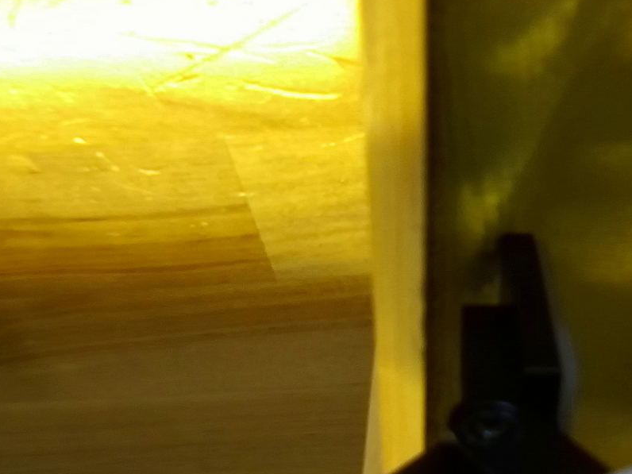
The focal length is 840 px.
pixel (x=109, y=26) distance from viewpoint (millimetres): 171
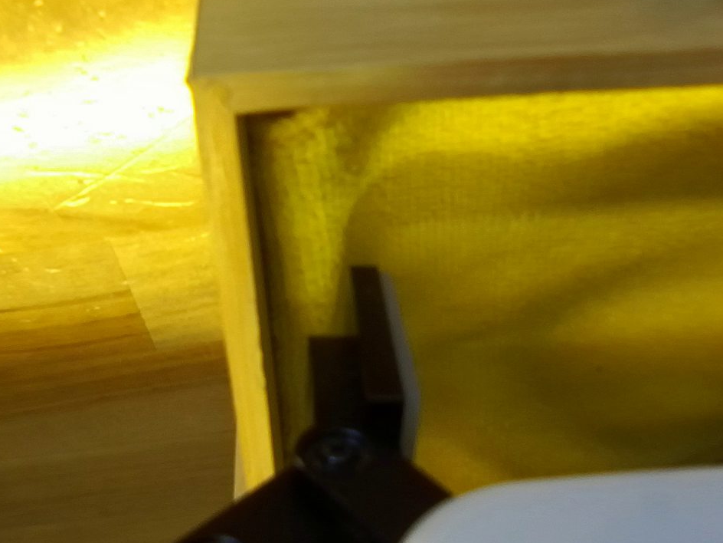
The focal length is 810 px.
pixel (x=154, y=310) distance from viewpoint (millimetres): 239
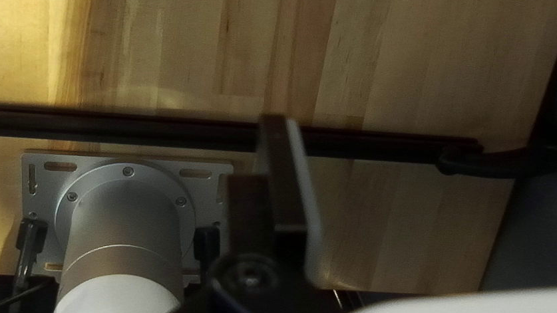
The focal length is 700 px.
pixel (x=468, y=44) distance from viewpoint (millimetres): 622
